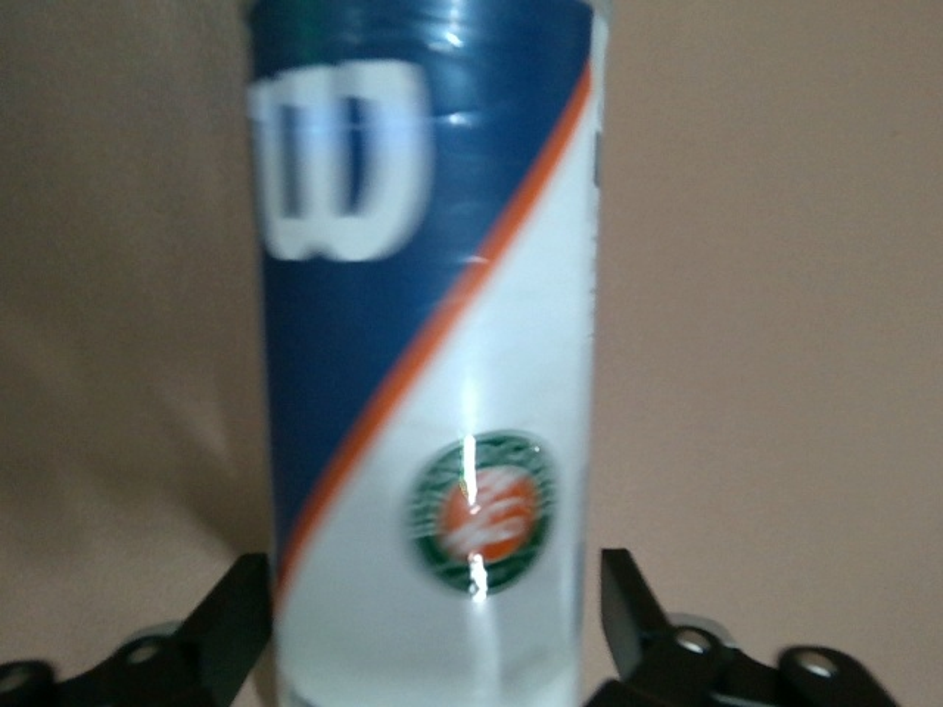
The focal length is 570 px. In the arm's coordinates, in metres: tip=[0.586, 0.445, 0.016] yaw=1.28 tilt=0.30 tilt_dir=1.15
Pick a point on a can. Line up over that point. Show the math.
Can: pixel (442, 368)
Spot straight below the gripper: (437, 563)
Error right in the image ≈ -0.012 m
Error up in the image ≈ 0.067 m
Image right, in the arm's axes = (cos(yaw), sin(yaw)) = (cos(1.28), sin(1.28)) = (0.287, 0.958)
Image up, in the arm's axes = (-sin(yaw), cos(yaw)) = (-0.958, 0.287)
Move = error right × image right + error up × image up = -0.012 × (0.287, 0.958) + 0.067 × (-0.958, 0.287) = (-0.068, 0.008) m
New position = tip + move = (0.586, 0.445) + (-0.068, 0.008) = (0.518, 0.453) m
Length of the move = √((-0.068)² + 0.008²) = 0.068 m
Lined up to begin with (within 0.02 m)? 0.068 ≥ 0.02, so no
